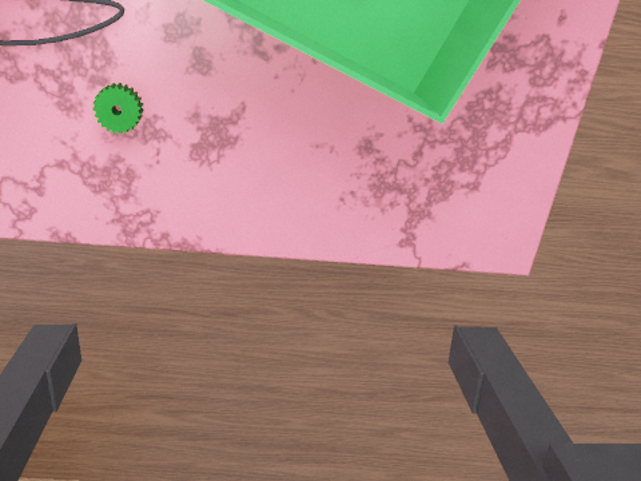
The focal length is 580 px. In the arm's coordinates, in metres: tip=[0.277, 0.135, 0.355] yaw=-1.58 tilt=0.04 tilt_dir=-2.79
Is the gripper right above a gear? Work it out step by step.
Gear: at (110, 110)
Spot straight below the gripper: (260, 106)
Gap right in the image ≈ -0.096 m
Gap up in the image ≈ 0.000 m
Image right, in the arm's axes = (cos(yaw), sin(yaw)) = (cos(-1.58), sin(-1.58)) = (-0.009, -1.000)
Image up, in the arm's axes = (-sin(yaw), cos(yaw)) = (1.000, -0.009)
Move = gap right × image right + gap up × image up = -0.096 × (-0.009, -1.000) + 0.000 × (1.000, -0.009) = (0.001, 0.096) m
Goal = tip + move = (0.277, 0.135) + (0.001, 0.096) = (0.278, 0.231) m
Length of the move = √(0.001² + 0.096²) = 0.096 m
Lined up (within 0.02 m)? 0.096 ≥ 0.02, so no
